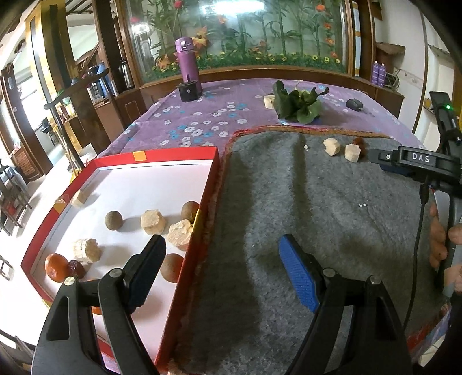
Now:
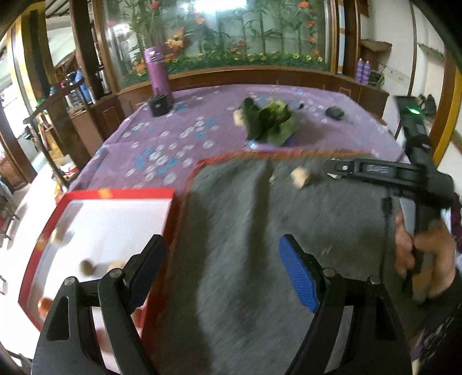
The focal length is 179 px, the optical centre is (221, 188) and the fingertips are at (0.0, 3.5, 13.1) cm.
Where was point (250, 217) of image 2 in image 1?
[290, 174]
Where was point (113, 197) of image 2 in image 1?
[147, 159]
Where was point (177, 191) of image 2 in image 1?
[218, 151]
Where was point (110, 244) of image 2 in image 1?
[143, 200]
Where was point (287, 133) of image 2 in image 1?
[314, 114]
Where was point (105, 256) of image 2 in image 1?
[136, 211]
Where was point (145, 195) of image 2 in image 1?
[186, 154]
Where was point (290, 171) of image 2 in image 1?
[321, 142]
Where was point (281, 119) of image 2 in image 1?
[308, 102]
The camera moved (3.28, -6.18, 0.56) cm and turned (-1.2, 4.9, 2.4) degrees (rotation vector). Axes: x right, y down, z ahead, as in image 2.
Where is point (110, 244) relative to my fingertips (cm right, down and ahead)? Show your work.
Match in image 1: (143, 200)
Lens distortion: too large to triangulate
Depth by eye ≈ 20.3 cm
Right of the camera ≈ -15.4 cm
Down from the camera ≈ 7.7 cm
Offset = (right, down, depth) - fingertips = (-15.4, 7.7, 20.3) - (0.0, 3.5, 13.1) = (-15.4, 4.2, 7.2) cm
Between the fingers? no
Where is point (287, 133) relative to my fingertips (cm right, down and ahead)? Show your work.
Match in image 1: (314, 114)
Lens distortion: too large to triangulate
Depth by eye ≈ 29.0 cm
Right of the camera ≈ 11.6 cm
Down from the camera ≈ -9.8 cm
Offset = (right, down, depth) - fingertips = (11.6, -9.8, 29.0) - (0.0, 3.5, 13.1) = (11.6, -13.3, 15.9) cm
Between the fingers? no
